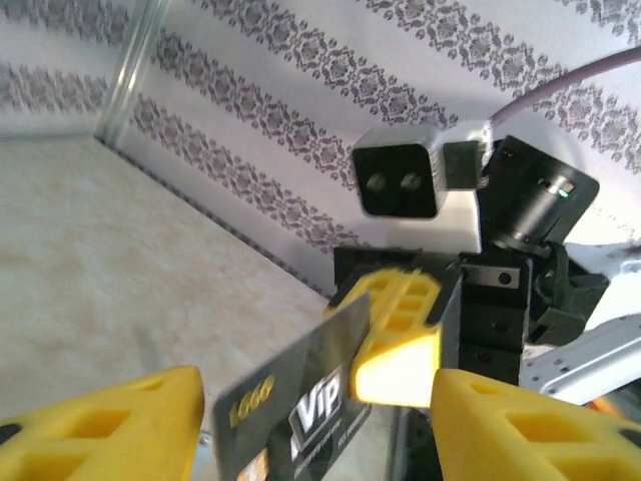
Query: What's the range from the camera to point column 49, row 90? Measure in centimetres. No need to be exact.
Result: 65 centimetres
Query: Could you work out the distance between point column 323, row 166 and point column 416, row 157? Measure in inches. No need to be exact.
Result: 22 inches
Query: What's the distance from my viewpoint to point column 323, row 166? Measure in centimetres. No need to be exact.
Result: 72 centimetres
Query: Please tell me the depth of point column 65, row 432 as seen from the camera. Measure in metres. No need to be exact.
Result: 0.07 metres
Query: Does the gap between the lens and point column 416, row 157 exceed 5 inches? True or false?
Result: True
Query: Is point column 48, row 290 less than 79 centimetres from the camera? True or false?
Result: True
